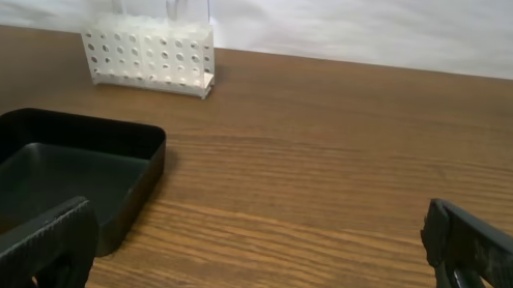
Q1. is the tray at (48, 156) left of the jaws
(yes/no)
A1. yes

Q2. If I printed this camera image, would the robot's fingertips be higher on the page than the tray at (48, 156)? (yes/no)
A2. No.

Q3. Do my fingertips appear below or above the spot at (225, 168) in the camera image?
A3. The fingertips appear below the spot at (225, 168) in the camera image.

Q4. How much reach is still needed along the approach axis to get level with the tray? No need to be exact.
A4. 22 centimetres from the fingertips.

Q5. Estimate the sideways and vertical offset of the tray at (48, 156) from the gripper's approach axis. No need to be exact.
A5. The gripper should go 24 centimetres left and 14 centimetres down.

